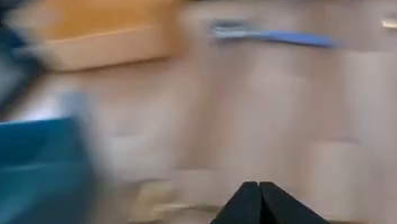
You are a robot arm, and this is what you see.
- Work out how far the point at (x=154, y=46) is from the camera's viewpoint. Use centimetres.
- 46.8 centimetres.
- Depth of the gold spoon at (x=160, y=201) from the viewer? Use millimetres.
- 296 millimetres.
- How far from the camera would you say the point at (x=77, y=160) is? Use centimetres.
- 27.4 centimetres.
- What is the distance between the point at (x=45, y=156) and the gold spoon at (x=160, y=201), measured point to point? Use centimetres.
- 13.8 centimetres.
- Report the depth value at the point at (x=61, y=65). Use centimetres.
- 50.4 centimetres.
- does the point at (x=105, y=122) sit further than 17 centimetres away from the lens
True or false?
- True.
